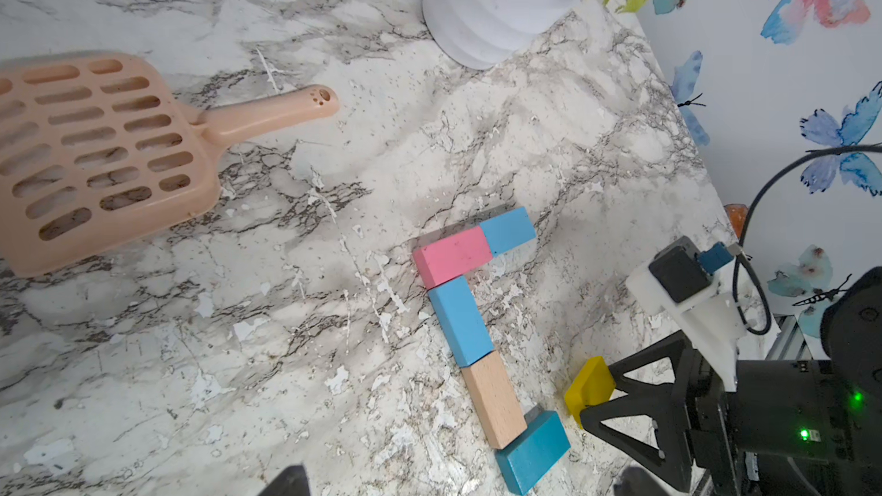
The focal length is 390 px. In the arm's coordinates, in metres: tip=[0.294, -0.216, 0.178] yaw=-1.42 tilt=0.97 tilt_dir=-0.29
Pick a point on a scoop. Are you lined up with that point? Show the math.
Scoop: pixel (69, 147)
Going straight down, the gripper lands at: (310, 447)
Gap right in the image ≈ -0.133 m
Gap up in the image ≈ 0.128 m
Image right, in the arm's axes = (cos(yaw), sin(yaw)) = (cos(-1.42), sin(-1.42)) = (0.150, -0.989)
Image up, in the arm's axes = (-sin(yaw), cos(yaw)) = (0.989, 0.150)
Move = gap right × image right + gap up × image up = -0.133 × (0.150, -0.989) + 0.128 × (0.989, 0.150) = (0.107, 0.151) m
Target = tip + move = (0.294, -0.216) + (0.107, 0.151) = (0.401, -0.065) m
Length of the move = √(0.107² + 0.151²) = 0.185 m
Lined up (within 0.02 m)? 0.185 ≥ 0.02, so no
